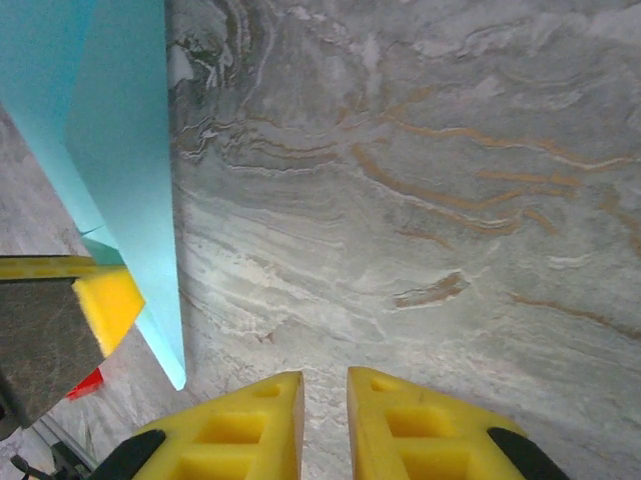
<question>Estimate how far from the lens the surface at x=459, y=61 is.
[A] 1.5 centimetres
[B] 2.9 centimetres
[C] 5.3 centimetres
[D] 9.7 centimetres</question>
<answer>D</answer>
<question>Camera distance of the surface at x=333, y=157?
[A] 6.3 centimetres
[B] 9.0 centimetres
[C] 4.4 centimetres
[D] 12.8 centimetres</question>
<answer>D</answer>
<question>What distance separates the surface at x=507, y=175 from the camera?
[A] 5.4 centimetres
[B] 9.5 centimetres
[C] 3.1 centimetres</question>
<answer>B</answer>
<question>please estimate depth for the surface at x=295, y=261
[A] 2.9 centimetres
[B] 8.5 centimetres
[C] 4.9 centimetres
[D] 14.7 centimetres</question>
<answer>D</answer>
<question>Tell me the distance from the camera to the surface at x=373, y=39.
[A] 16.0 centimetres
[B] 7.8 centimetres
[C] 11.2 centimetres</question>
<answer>C</answer>
